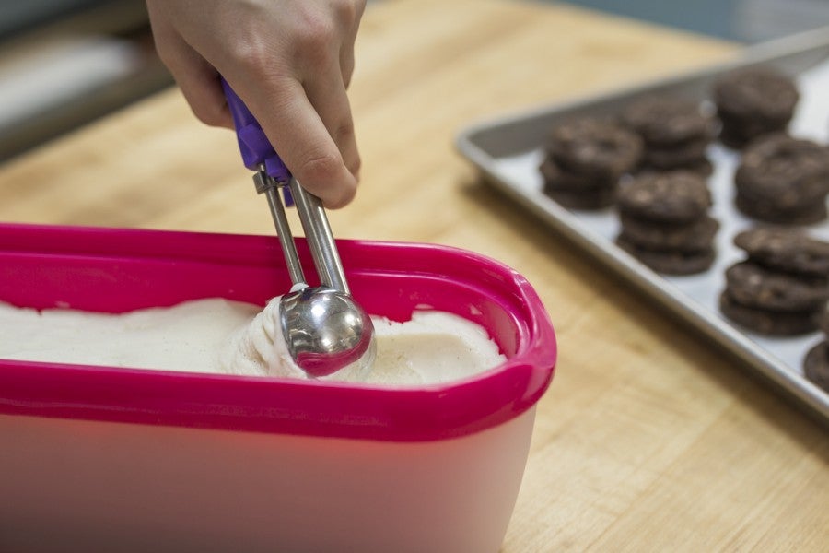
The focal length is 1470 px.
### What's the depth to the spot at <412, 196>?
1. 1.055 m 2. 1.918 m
1

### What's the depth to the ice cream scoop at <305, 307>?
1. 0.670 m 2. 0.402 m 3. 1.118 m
1

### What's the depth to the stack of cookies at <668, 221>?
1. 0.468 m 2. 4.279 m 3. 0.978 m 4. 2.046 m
3

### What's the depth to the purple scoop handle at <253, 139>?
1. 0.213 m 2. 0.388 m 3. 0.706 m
3

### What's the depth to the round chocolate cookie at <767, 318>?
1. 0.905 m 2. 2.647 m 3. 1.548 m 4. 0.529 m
1

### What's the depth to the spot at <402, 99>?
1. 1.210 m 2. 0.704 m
1

